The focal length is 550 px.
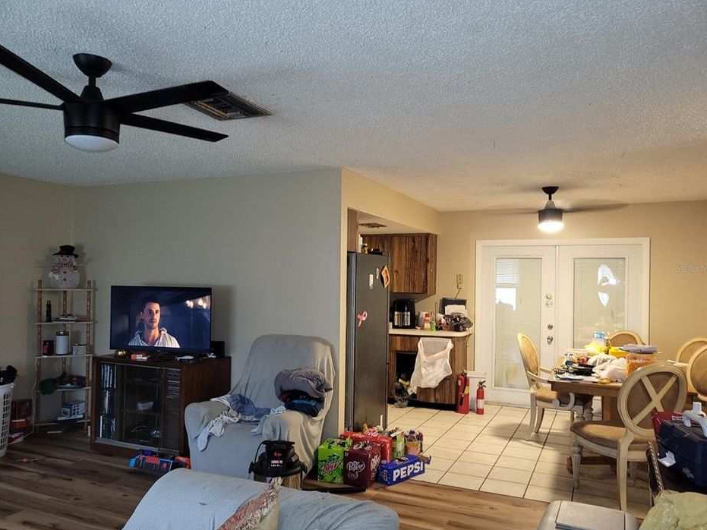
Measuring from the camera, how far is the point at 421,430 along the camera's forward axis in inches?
213

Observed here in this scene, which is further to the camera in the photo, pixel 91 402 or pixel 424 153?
pixel 91 402

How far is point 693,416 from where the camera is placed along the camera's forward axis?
2.10 m

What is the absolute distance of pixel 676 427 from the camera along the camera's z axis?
81.0 inches

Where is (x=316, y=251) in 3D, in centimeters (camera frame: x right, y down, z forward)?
(-30, -11, 444)

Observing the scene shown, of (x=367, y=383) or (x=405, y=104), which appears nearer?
(x=405, y=104)

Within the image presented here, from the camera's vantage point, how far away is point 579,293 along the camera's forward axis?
6.28 m

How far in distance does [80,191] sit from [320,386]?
11.2 ft

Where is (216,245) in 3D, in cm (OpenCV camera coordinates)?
(-122, -17, 488)

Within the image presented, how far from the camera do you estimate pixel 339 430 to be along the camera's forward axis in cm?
436

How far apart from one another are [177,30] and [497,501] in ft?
11.1

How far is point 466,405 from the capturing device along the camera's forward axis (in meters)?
6.16

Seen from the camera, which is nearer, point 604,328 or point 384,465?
point 384,465

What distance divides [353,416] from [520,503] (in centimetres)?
144

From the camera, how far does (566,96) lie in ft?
8.79

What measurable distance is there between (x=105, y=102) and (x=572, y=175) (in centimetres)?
367

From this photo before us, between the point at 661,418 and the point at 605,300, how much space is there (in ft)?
13.2

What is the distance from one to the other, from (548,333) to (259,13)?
5490 millimetres

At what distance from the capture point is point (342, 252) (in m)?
4.36

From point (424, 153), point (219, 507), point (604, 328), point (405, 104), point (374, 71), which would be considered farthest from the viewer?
point (604, 328)

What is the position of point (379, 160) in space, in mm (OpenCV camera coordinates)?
(193, -781, 4098)

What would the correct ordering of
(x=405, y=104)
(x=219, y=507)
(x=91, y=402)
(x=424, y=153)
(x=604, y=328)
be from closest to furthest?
(x=219, y=507), (x=405, y=104), (x=424, y=153), (x=91, y=402), (x=604, y=328)

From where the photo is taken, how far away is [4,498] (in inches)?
141
